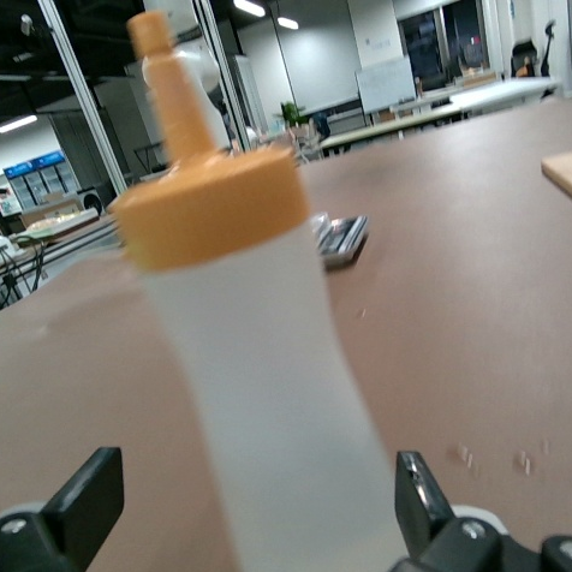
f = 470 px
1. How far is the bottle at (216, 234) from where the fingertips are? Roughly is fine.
0.09 m.
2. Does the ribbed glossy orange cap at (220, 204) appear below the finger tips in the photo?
No.
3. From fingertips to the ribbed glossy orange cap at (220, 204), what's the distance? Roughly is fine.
0.10 m.
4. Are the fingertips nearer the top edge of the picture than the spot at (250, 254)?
No.
